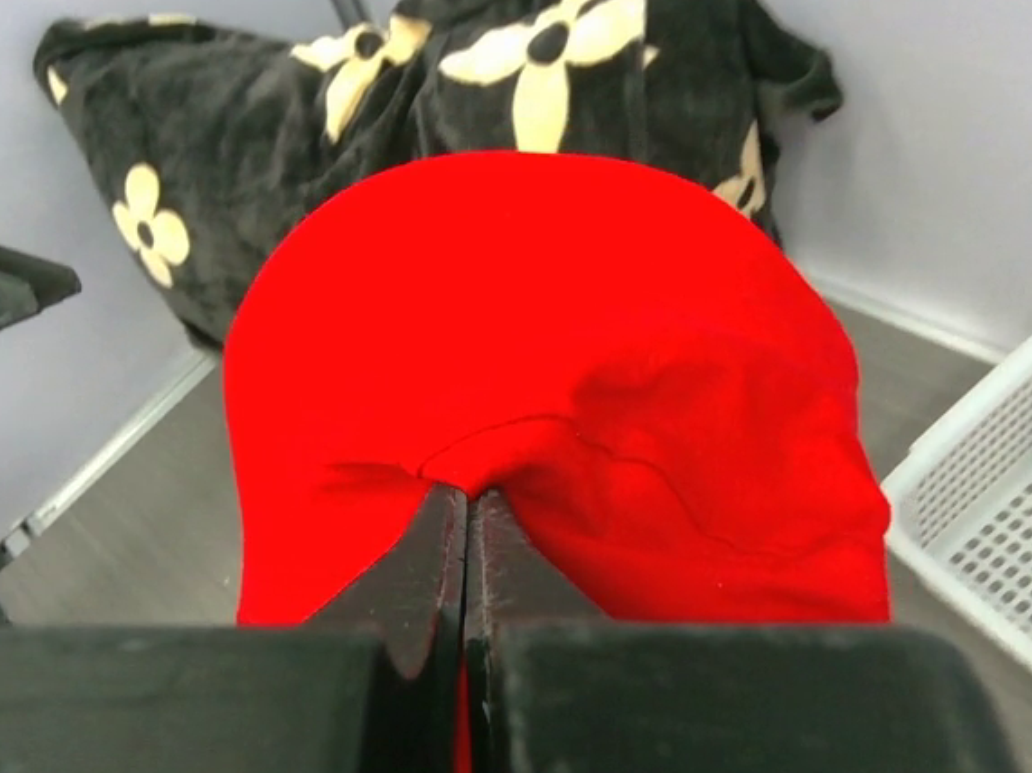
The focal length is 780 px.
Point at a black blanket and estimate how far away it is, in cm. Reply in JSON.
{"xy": [577, 56], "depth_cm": 50.8}
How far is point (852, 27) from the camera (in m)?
0.527
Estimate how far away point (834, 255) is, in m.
0.693
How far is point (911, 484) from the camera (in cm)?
49.0
